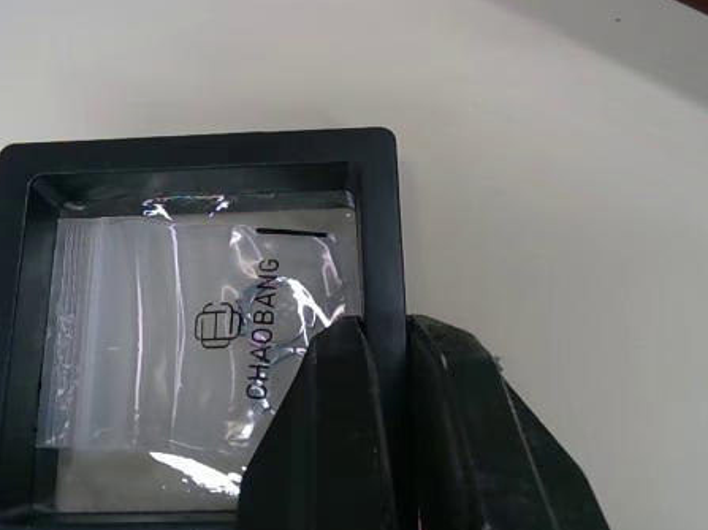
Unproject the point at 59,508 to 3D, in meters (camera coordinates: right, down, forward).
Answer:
(-0.046, 0.038, 0.095)

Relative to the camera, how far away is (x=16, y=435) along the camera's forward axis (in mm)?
92

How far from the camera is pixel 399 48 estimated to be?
13.1cm

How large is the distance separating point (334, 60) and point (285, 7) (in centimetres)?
1.8

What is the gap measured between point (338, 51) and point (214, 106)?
0.093ft

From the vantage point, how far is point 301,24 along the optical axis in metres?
0.134

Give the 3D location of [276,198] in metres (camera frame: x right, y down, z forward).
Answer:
(-0.013, -0.011, 0.107)

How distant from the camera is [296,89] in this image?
129 millimetres

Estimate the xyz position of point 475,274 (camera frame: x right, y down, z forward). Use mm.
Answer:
(22, 2, 113)

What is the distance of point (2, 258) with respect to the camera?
0.098 metres

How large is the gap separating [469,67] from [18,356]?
9.9cm

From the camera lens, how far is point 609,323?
0.109 metres

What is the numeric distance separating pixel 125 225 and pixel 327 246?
3.5 cm

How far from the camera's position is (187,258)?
105 millimetres

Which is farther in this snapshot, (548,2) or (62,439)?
(548,2)

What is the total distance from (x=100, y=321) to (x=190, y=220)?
0.074 ft

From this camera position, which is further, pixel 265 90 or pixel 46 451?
pixel 265 90

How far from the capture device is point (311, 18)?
134 millimetres

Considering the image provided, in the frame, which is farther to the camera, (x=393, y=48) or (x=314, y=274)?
(x=393, y=48)

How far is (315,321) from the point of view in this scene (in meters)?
0.100
